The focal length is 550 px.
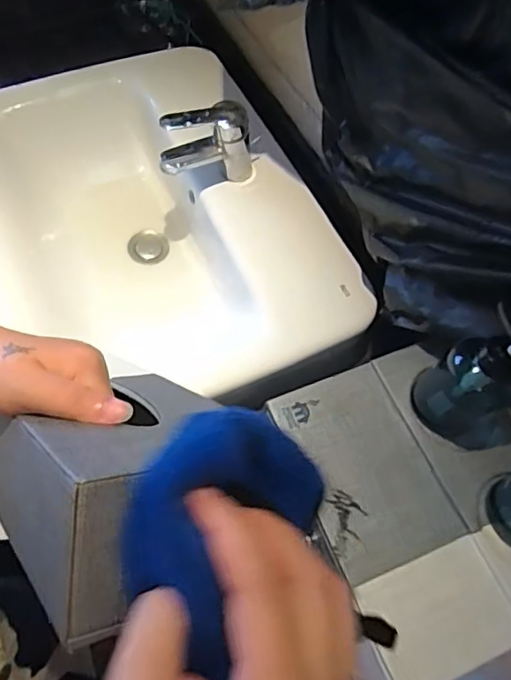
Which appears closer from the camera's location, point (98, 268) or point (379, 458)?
point (379, 458)

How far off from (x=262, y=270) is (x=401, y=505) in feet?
1.031

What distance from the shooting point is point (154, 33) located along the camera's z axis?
929 mm

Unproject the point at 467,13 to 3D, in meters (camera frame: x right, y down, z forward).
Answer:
(0.156, -0.243, 0.394)

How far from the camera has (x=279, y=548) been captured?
23.2cm

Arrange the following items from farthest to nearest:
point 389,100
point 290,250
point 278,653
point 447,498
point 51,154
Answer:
point 51,154
point 290,250
point 447,498
point 389,100
point 278,653

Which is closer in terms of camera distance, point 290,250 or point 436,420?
point 436,420

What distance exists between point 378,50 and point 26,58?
2.352ft

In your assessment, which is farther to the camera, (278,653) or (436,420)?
(436,420)

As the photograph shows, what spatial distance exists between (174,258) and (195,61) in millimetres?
318

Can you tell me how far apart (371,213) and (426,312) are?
0.115m

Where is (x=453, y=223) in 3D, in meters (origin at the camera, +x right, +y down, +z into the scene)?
(0.171, -0.107, 0.500)

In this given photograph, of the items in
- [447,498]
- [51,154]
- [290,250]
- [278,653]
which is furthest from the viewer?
[51,154]

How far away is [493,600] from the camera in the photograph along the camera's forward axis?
537 millimetres

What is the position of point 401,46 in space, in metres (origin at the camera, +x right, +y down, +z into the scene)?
(0.122, -0.248, 0.445)

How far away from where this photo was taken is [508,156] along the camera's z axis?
0.432 metres

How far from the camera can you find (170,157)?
0.648m

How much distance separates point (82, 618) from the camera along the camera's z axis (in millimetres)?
245

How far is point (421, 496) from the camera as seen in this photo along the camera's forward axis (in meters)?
0.563

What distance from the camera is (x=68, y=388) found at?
0.301 m

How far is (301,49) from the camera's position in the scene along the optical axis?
76.6 cm

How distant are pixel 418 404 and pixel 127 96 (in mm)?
602

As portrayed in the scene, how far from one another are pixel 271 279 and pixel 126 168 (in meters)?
0.301
